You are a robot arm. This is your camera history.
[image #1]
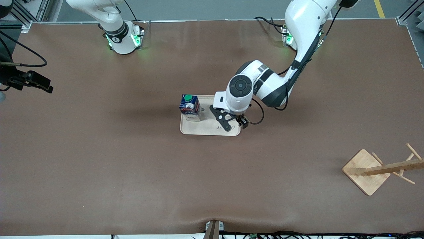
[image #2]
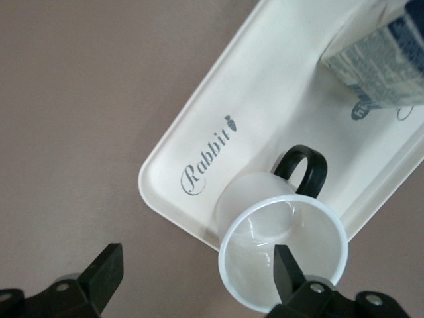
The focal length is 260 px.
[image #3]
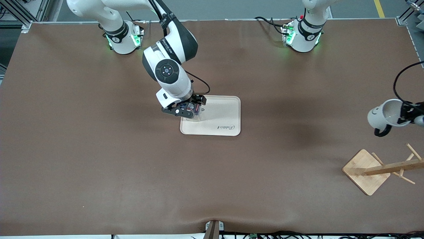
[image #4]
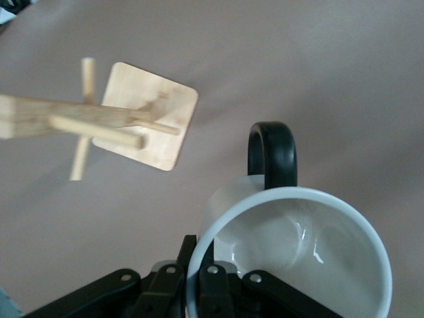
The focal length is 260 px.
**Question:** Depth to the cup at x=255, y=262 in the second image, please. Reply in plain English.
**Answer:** Roughly 24.9cm.

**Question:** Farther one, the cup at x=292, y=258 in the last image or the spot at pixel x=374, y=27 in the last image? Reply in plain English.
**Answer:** The spot at pixel x=374, y=27 in the last image is the more distant one.

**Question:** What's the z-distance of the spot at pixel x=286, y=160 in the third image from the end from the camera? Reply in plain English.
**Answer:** Roughly 23.8cm from the viewpoint.

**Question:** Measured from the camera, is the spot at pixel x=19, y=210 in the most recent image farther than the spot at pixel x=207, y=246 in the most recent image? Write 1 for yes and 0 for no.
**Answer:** 1

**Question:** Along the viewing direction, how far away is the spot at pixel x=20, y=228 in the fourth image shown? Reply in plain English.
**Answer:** 52.3cm, roughly.

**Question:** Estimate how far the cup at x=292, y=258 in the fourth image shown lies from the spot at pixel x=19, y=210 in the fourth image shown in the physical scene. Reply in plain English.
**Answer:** I'd say 56.0cm.

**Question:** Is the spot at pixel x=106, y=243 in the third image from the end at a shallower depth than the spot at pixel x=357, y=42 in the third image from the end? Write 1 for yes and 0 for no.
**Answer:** 0

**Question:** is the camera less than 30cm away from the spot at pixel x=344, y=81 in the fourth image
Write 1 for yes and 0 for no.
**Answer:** 0

